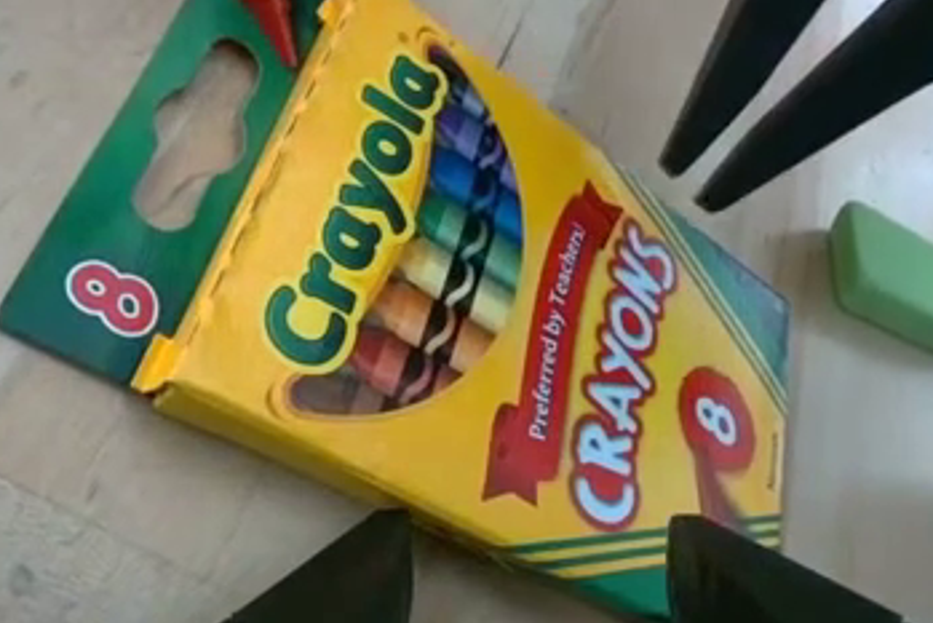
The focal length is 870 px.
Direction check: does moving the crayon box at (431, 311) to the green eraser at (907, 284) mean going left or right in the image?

Right

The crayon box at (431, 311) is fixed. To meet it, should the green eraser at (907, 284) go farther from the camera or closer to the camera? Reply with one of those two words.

Closer

